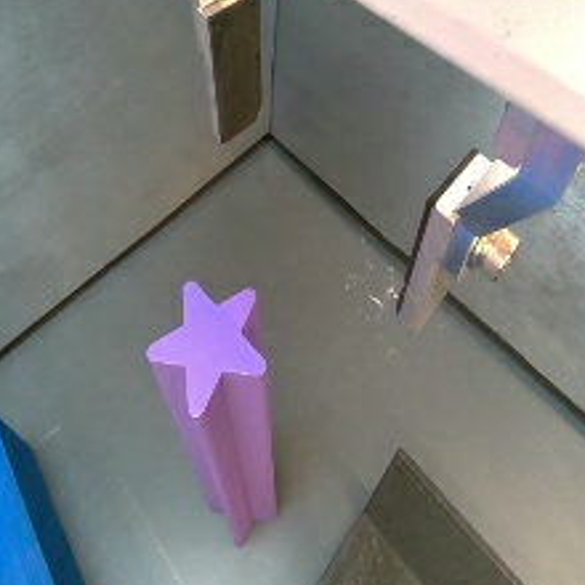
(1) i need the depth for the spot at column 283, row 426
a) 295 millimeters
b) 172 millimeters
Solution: a
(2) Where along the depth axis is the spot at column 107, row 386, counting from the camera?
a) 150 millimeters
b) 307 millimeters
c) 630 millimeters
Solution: b
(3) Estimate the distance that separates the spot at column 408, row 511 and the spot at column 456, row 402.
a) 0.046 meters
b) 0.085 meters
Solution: b
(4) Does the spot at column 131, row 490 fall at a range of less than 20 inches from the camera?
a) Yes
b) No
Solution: a
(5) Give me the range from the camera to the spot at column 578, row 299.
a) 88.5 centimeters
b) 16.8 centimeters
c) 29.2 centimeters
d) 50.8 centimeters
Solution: c
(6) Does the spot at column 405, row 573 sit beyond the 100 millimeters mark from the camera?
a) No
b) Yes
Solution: b
